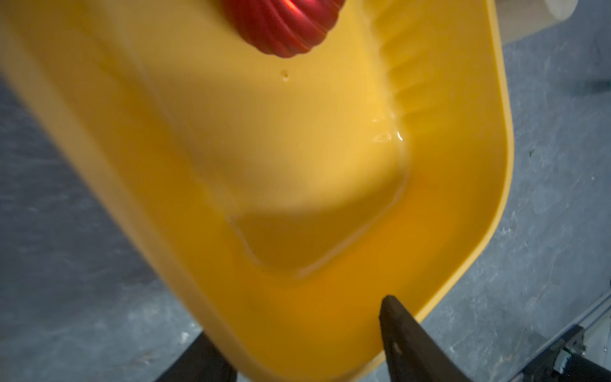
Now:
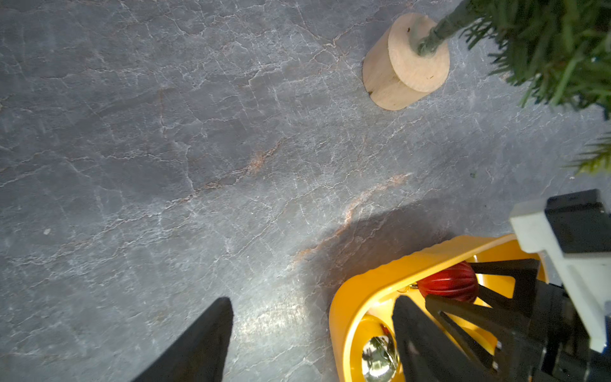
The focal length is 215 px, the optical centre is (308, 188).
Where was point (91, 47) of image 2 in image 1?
out of view
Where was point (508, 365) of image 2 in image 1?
moved
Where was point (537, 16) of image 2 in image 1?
moved
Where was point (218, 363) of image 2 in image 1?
on the gripper
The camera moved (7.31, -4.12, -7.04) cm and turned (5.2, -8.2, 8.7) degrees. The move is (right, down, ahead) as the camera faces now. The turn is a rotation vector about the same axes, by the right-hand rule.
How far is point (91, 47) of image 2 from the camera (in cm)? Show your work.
Same point in image 1: out of view, so can't triangulate
Depth by eye ≈ 18.0 cm
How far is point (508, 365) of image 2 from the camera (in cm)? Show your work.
Same point in image 1: it moved, so can't triangulate
Depth by eye ≈ 14.2 cm
